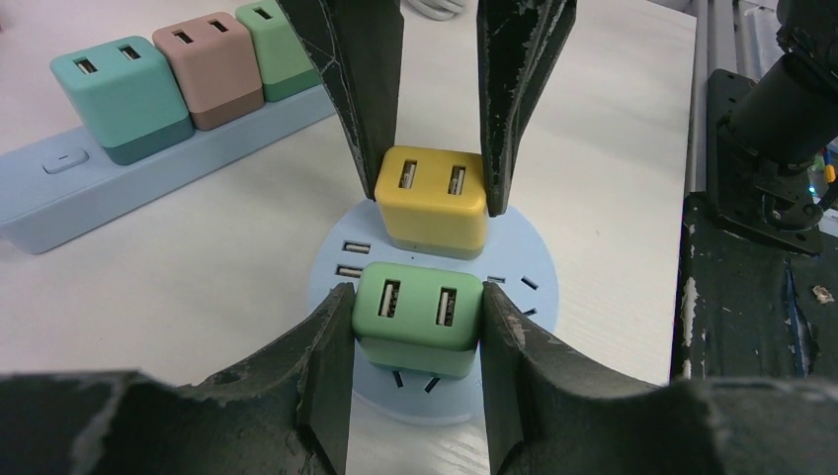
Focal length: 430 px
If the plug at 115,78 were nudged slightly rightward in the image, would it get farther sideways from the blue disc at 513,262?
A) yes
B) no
B)
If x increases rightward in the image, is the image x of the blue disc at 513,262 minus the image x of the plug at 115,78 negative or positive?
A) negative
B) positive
B)
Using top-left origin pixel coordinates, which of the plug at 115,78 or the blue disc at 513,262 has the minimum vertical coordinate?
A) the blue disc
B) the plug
B)
